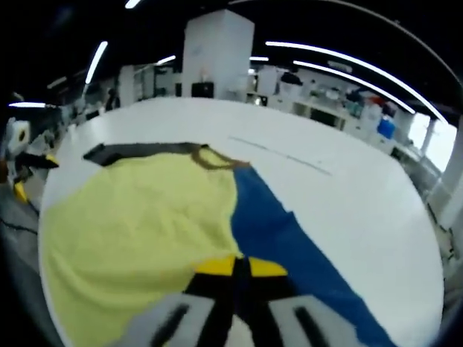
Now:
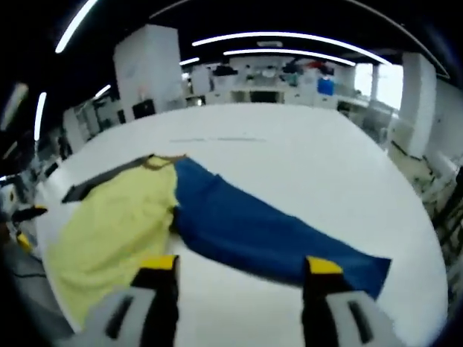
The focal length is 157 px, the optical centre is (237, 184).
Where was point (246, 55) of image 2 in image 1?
[314, 70]
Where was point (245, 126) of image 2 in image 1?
[316, 150]
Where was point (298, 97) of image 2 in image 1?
[358, 131]
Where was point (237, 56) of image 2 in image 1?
[305, 69]
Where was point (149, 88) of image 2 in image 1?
[212, 71]
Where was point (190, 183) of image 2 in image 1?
[252, 209]
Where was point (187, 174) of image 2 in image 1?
[249, 193]
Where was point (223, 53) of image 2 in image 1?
[293, 62]
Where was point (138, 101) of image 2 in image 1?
[198, 80]
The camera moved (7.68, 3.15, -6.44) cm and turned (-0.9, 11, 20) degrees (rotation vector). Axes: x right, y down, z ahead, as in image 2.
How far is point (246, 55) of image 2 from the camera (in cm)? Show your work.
In image 1: (314, 70)
Lens distortion: too large to triangulate
Depth by eye: about 404.4 cm
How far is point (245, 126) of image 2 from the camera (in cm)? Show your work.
In image 1: (316, 150)
Lens distortion: too large to triangulate
Depth by eye: about 51.3 cm
